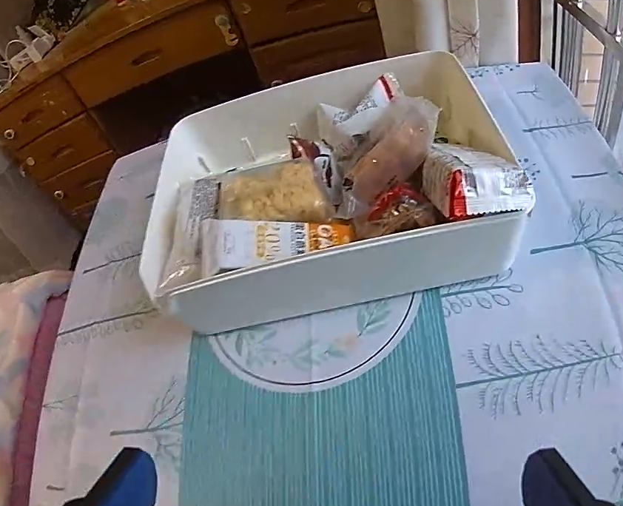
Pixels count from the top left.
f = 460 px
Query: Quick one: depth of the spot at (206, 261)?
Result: about 34.1 cm
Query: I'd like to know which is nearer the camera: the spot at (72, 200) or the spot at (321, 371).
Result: the spot at (321, 371)
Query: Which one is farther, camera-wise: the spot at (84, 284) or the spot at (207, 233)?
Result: the spot at (84, 284)
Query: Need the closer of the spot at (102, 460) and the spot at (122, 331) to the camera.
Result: the spot at (102, 460)
